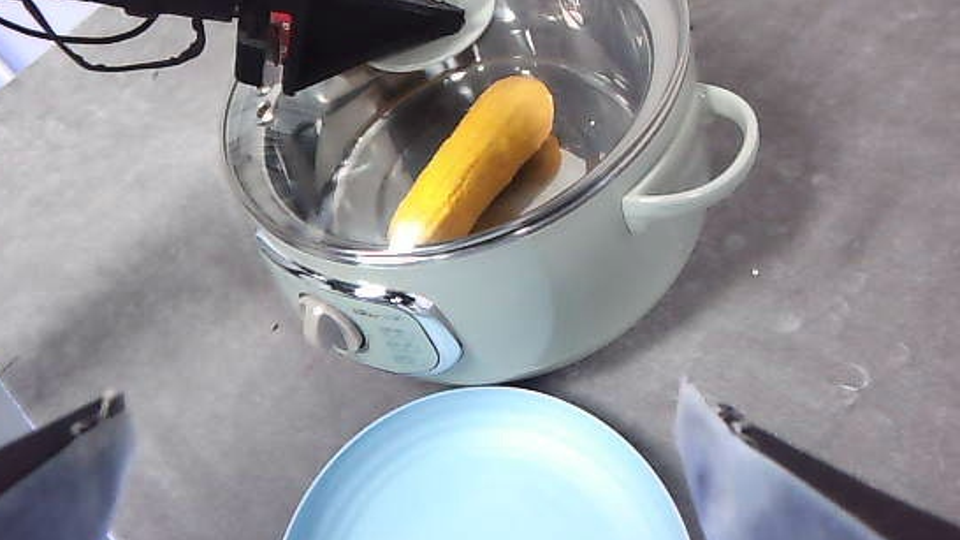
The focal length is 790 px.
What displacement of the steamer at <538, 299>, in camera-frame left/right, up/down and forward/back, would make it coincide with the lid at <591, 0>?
3.9 cm to the right; 15.5 cm up; 6.8 cm forward
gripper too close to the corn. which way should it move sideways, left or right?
Left
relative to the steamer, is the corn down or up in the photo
Up
